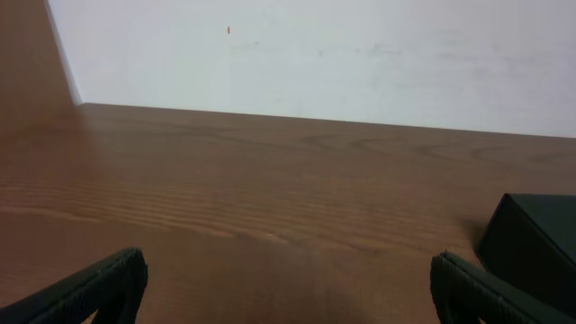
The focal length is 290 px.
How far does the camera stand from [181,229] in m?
0.337

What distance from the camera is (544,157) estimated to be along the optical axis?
0.504m

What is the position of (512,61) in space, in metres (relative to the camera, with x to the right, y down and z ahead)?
(0.401, -0.182, 0.522)

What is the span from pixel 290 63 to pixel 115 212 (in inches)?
15.65

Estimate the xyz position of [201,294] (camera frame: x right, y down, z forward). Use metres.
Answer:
(-0.082, 0.121, 0.267)

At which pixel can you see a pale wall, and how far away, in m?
[360, 54], 0.549 m

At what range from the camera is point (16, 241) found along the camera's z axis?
1.031 feet

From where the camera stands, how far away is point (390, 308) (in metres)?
0.260

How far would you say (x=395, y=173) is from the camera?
17.75 inches

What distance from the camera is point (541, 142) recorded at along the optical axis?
1.824 feet

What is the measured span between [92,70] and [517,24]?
0.830 m

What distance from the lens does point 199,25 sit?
21.90 inches

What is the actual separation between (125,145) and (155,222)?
0.226 meters

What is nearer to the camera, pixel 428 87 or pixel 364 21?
pixel 364 21

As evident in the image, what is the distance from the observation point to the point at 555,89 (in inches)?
21.15

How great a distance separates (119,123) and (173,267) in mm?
406

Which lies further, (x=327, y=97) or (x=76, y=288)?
(x=327, y=97)

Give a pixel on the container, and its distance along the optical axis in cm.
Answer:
(535,243), 24.5 cm
